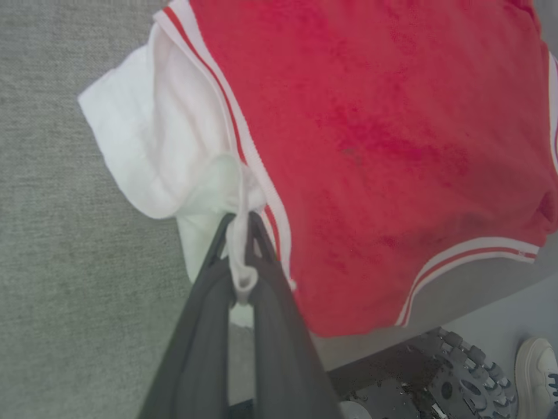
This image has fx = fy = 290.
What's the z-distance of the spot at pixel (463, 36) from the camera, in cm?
Roughly 20 centimeters.
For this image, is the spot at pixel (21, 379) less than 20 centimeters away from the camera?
Yes
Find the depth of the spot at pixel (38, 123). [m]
I'd estimate 0.10 meters.
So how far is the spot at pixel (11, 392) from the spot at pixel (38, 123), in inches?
The distance is about 4 inches.
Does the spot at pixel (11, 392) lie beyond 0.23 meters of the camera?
No
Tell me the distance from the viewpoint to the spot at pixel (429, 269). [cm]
I'd say 19 centimeters.
